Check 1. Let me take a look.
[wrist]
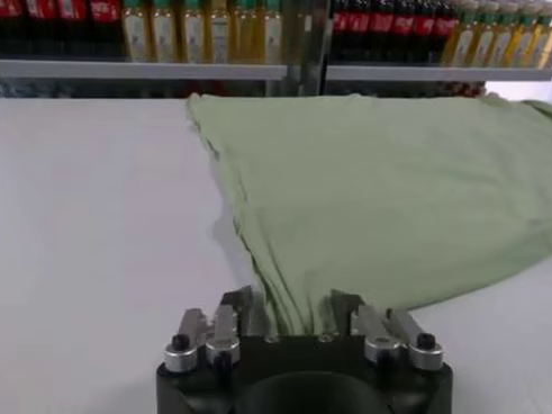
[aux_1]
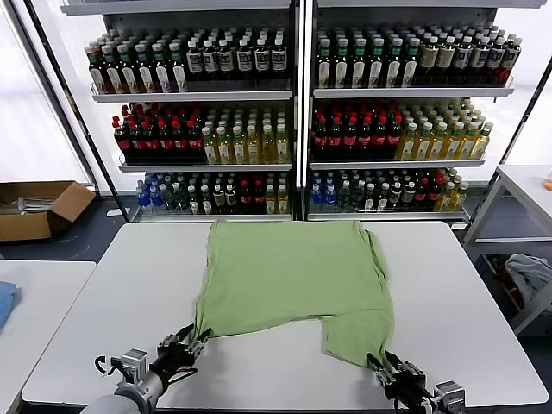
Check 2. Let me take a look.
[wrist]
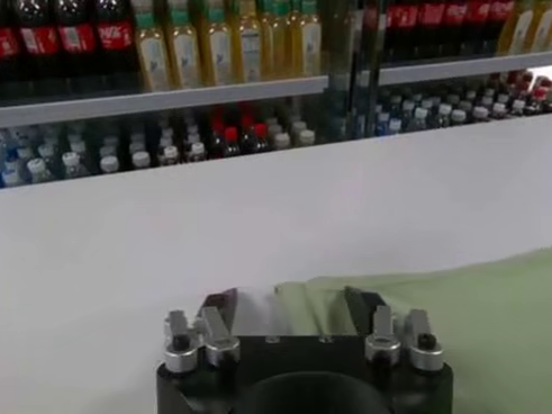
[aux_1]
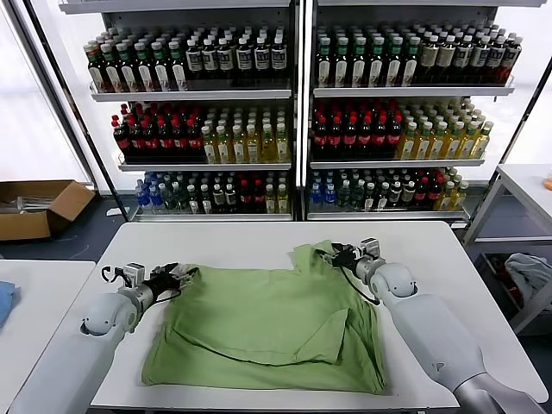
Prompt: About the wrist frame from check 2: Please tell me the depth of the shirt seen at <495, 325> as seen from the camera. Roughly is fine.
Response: 21 cm

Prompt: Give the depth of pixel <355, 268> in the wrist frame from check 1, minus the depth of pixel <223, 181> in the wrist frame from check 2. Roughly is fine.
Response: -9 cm

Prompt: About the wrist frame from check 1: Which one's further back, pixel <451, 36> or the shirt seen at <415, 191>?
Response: pixel <451, 36>

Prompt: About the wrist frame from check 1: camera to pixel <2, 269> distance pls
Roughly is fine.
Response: 23 cm

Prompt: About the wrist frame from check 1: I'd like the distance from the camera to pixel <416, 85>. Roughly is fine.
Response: 142 cm

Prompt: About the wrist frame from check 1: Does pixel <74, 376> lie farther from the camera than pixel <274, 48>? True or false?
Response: false

